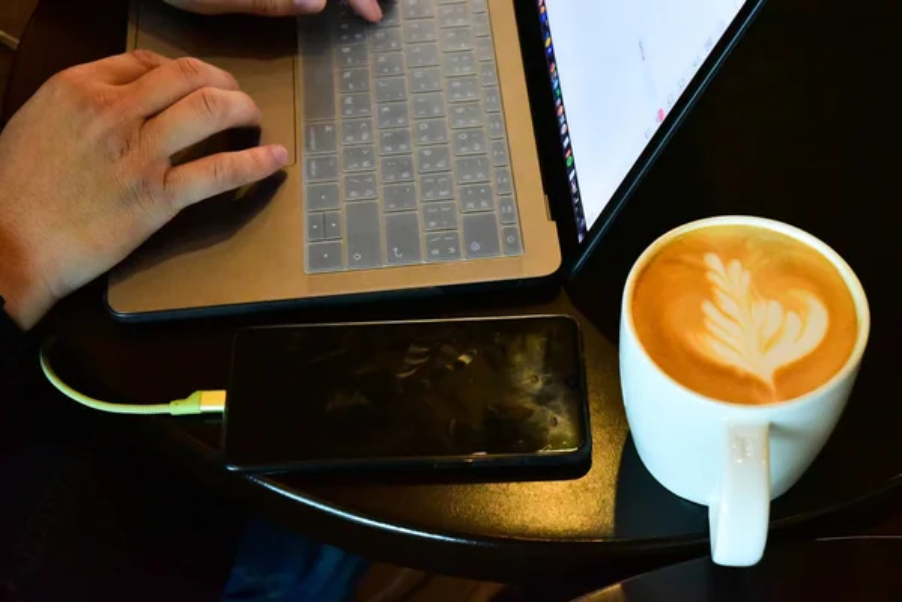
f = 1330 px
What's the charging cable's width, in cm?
Roughly 0.4 cm.

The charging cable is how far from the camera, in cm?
About 58.9 cm.

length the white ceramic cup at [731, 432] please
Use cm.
13.0 cm or so.

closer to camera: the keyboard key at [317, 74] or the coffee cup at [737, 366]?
I'd say the coffee cup.

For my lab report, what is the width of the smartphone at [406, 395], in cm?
Probably around 6.3 cm.

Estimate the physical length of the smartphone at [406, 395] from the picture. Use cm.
My estimate is 15.6 cm.

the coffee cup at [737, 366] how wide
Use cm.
Maybe 9.2 cm.

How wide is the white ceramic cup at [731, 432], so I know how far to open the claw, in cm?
Best guess: 7.8 cm.

